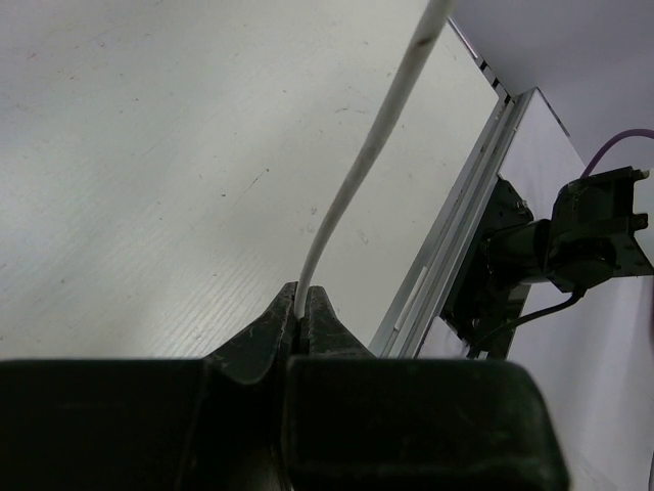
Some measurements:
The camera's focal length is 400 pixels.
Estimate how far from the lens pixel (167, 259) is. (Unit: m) 0.252
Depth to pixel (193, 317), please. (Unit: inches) 10.0
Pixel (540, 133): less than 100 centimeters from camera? Yes.
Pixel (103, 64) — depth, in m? 0.252
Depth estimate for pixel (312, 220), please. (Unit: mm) 319
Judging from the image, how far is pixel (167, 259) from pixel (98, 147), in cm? 7.9
